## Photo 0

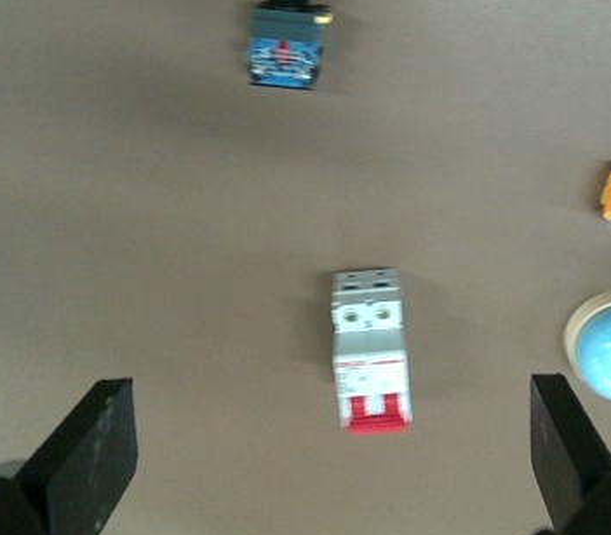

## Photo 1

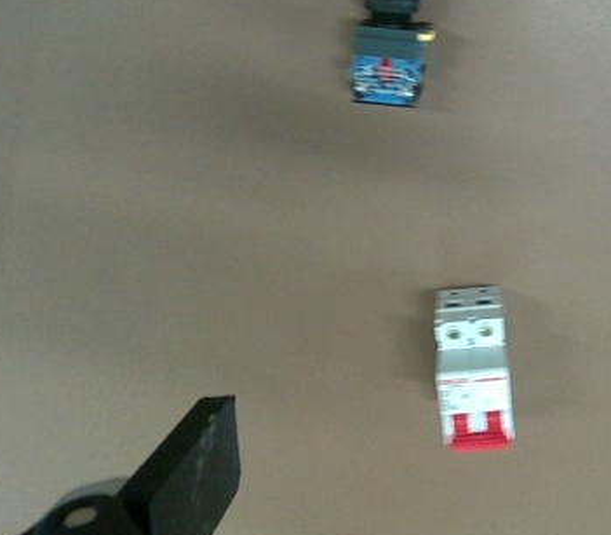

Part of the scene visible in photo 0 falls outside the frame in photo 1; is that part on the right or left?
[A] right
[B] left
A

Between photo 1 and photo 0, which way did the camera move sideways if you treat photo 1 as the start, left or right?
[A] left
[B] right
B

